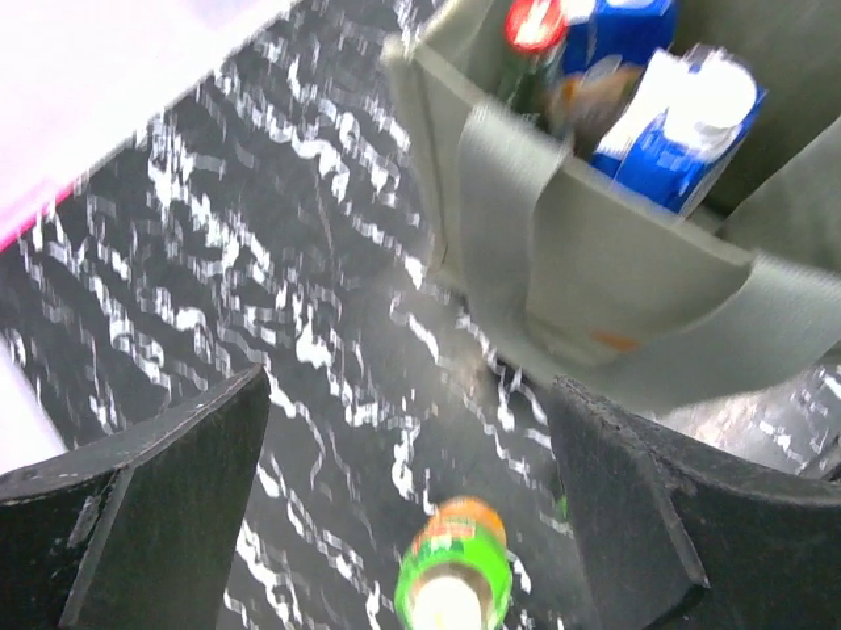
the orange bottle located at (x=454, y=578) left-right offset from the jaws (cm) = right 2
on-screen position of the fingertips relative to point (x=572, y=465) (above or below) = above
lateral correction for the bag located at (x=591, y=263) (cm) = right 8
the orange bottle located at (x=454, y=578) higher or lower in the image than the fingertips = lower
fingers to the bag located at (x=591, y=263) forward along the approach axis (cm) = 9
